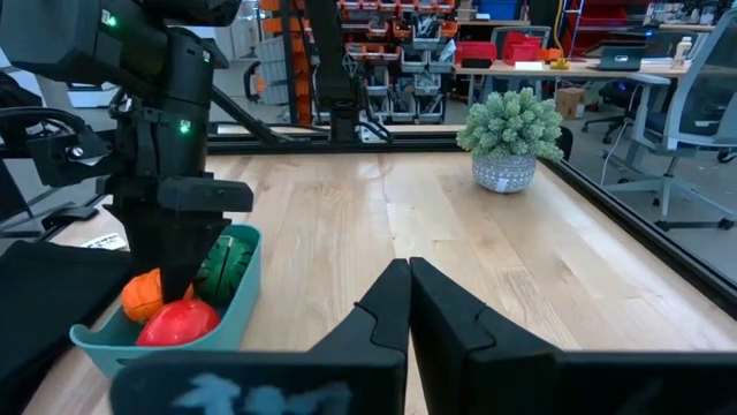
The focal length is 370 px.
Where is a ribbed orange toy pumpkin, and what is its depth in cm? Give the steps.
Location: (142, 292)
Edge pixels: (122, 298), (161, 294)
Span in pixels = √((161 - 122)² + (298 - 294)²) = 39 px
Actual span ≈ 3.1 cm
Depth = focal length × actual span / span in pixels = 370 × 3.1 / 39 = 29.4 cm
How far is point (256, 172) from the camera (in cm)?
63.3
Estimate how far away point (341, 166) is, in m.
0.66
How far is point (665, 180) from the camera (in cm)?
220.9
